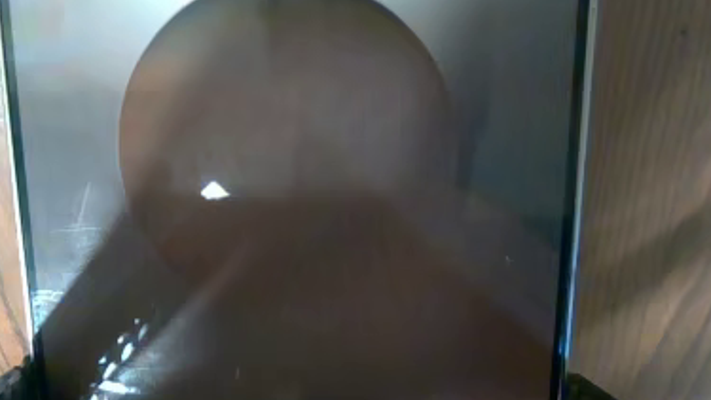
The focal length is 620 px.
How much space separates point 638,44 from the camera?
0.21 meters

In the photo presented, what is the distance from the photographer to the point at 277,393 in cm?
9.7

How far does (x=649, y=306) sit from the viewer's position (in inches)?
11.25

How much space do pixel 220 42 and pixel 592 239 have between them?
205 mm

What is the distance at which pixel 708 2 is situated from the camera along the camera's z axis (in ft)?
0.67

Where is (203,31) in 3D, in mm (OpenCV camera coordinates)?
(-23, -25, 91)

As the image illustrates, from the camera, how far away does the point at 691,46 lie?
212 mm

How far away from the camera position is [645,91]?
0.22m

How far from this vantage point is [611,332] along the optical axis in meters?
0.29

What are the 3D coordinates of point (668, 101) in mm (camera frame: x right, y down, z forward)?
(109, -35, 223)

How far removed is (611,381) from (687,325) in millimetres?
46

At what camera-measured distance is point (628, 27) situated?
0.668 feet

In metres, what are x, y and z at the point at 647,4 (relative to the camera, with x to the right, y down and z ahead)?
(0.092, -0.062, 0.200)

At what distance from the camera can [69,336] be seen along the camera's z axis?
0.09 m

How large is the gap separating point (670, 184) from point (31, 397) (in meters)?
0.23
